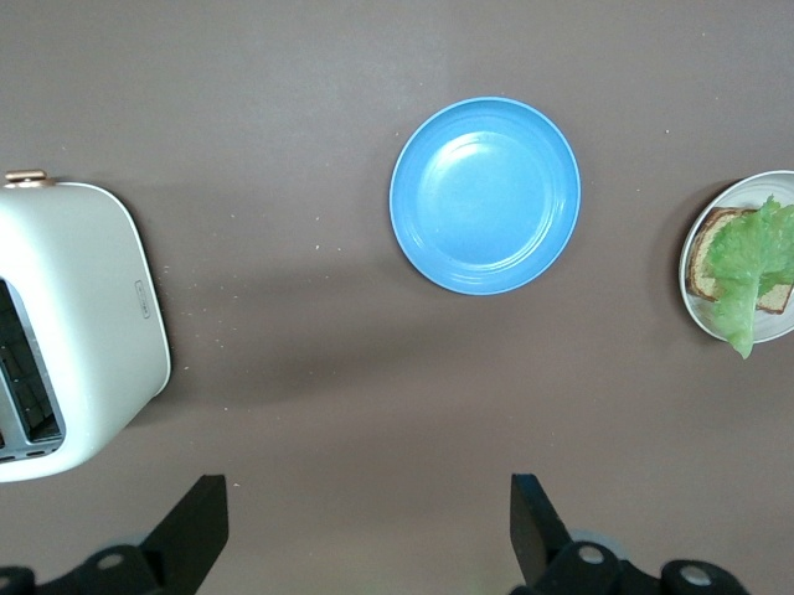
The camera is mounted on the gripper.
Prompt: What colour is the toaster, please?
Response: The toaster is white.

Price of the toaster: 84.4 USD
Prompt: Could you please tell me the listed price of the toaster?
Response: 84.4 USD

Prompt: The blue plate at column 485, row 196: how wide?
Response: For the blue plate at column 485, row 196, the width is 20 centimeters.

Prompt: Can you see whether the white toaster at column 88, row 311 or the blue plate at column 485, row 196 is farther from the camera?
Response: Of the white toaster at column 88, row 311 and the blue plate at column 485, row 196, the more distant from the viewpoint is the blue plate.

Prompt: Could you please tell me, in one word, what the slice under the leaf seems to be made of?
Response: Bread

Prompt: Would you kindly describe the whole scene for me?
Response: The view looks down on a plain, smooth surface scattered with a few crumbs, with a toaster at the left and an empty plate near the upper middle. At the right edge, another plate holds some food topped with lettuce. Two dark gripper fingers reach in from the bottom of the picture.

